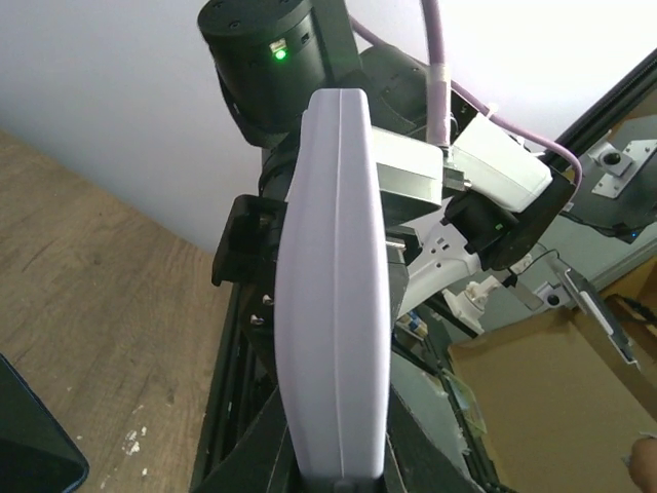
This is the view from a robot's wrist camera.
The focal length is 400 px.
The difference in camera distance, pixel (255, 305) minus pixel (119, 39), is -15.1 inches.
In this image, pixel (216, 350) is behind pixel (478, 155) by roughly 8.7 inches.
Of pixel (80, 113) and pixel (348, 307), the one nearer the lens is pixel (348, 307).
